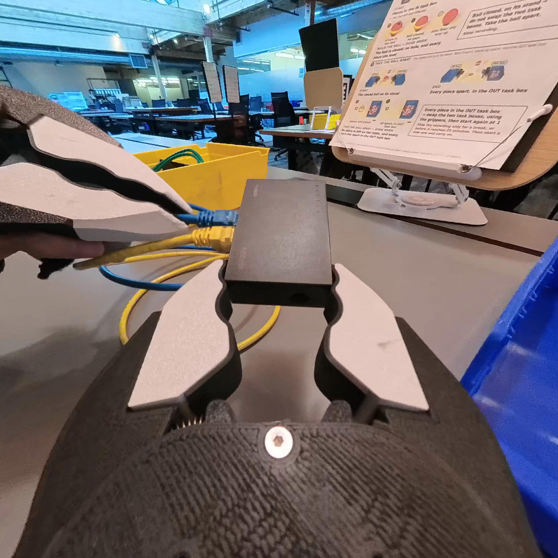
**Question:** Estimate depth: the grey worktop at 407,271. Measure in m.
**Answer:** Looks like 0.306 metres.

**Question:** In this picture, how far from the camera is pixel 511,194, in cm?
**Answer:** Somewhere near 159.6 centimetres.

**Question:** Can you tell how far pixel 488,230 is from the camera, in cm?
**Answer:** Approximately 39.8 centimetres.

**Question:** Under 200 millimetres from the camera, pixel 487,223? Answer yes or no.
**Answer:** No.

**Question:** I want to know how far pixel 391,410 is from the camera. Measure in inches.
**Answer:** 2.4 inches or so.

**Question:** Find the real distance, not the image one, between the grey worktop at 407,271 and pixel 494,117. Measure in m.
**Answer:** 0.231 metres or so.

